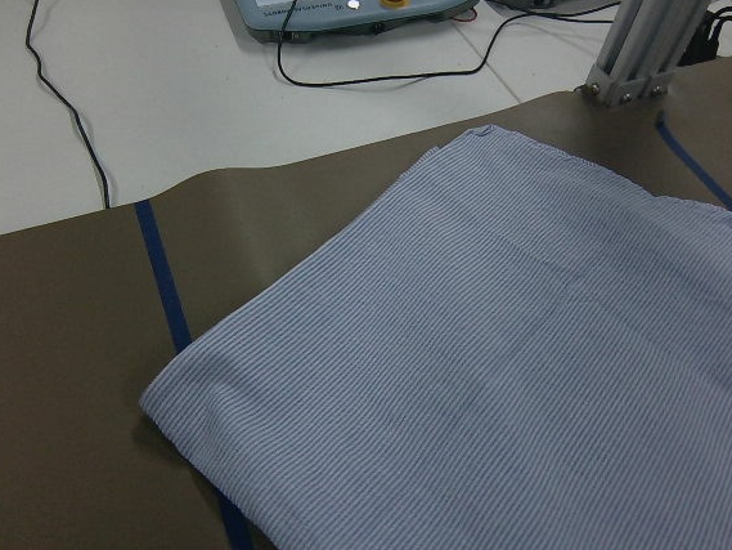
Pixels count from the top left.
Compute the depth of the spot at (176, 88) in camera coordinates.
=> 25.4 in or so.
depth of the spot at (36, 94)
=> It's roughly 24.7 in from the lens.
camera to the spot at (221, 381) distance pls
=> Roughly 13.0 in.
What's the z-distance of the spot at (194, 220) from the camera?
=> Roughly 15.7 in.
